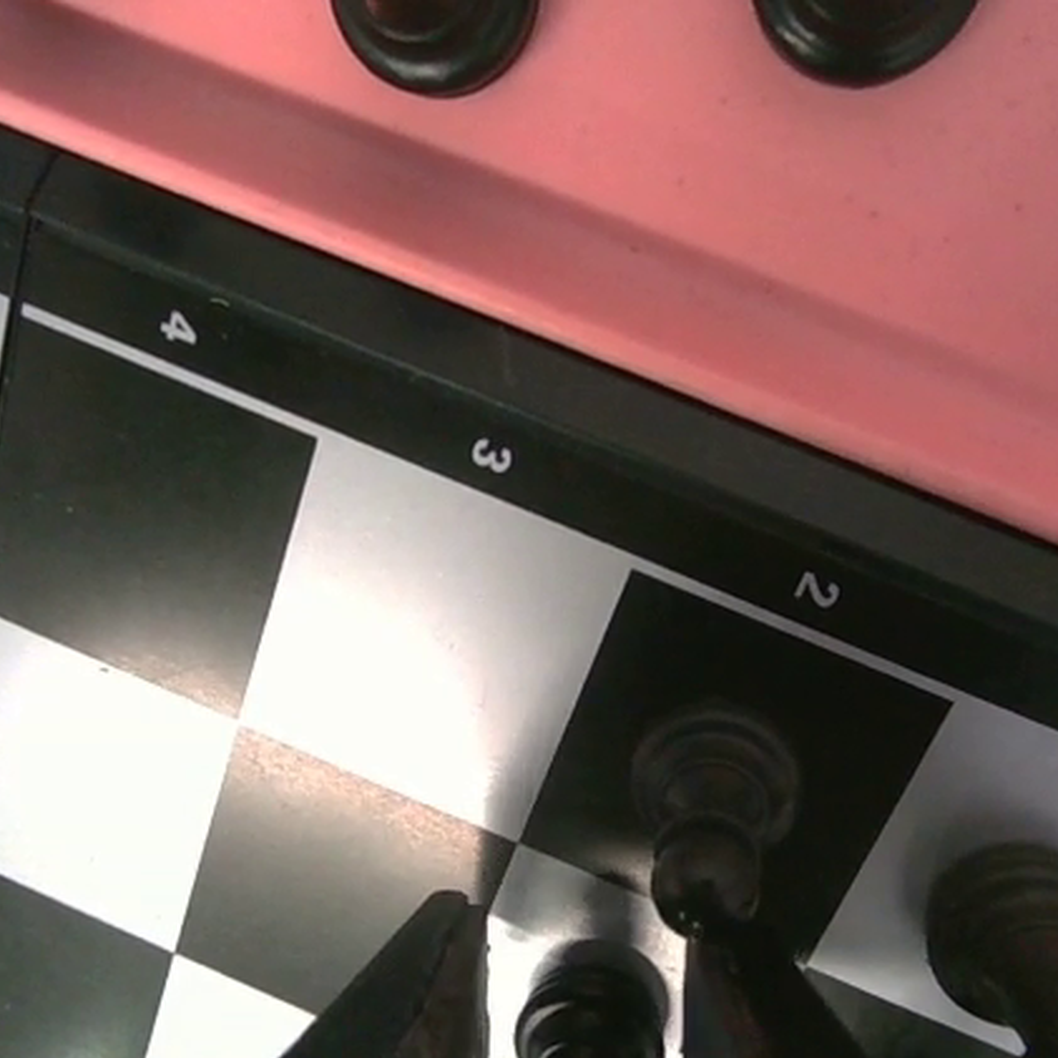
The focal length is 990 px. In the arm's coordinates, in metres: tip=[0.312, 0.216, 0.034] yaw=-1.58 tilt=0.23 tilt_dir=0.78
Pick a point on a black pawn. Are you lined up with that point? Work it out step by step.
Black pawn: at (589, 1031)
Where the gripper would land: (605, 913)
Error right in the picture ≈ -0.001 m
Error up in the picture ≈ -0.009 m
Picture right, in the arm's axes = (cos(yaw), sin(yaw)) = (cos(-1.58), sin(-1.58)) = (-0.009, -1.000)
Picture up, in the arm's axes = (-sin(yaw), cos(yaw)) = (1.000, -0.009)
Move = error right × picture right + error up × picture up = -0.001 × (-0.009, -1.000) + (-0.009) × (1.000, -0.009) = (-0.009, 0.001) m
New position = tip + move = (0.312, 0.216) + (-0.009, 0.001) = (0.303, 0.217) m
Distance to move = √((-0.009)² + 0.001²) = 0.009 m
Lined up (within 0.02 m)? 0.009 < 0.02, so yes
